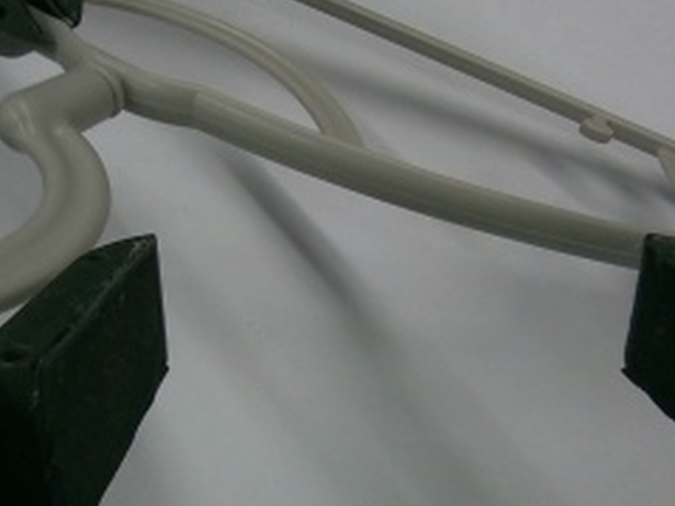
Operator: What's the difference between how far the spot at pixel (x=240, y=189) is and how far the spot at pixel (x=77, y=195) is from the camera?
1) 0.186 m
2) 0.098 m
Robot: 2
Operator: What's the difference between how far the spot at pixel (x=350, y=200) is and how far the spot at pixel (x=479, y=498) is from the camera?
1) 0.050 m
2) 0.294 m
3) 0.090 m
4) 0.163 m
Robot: 1
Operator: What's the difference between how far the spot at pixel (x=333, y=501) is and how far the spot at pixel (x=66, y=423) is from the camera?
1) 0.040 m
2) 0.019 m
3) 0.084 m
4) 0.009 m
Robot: 3
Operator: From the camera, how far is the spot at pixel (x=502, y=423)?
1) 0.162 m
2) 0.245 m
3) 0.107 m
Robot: 1
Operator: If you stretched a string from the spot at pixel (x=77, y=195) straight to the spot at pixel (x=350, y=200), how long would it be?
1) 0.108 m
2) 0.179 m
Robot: 1
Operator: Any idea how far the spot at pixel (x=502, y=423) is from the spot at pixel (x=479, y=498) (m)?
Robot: 0.021 m
